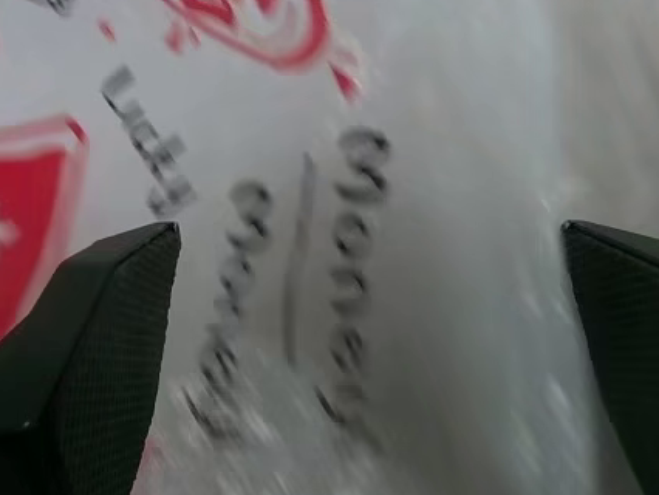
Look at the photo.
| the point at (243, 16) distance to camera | 0.130 m |
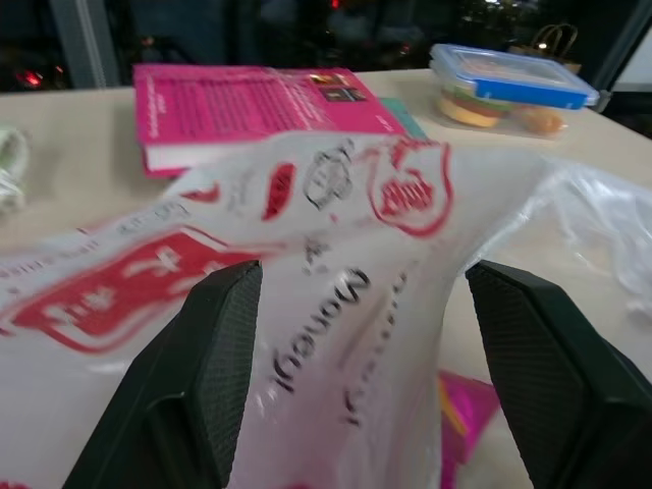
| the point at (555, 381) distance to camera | 0.066 m |
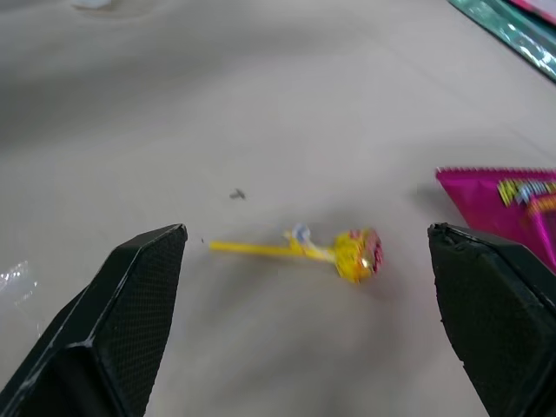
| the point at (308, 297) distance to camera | 0.153 m |
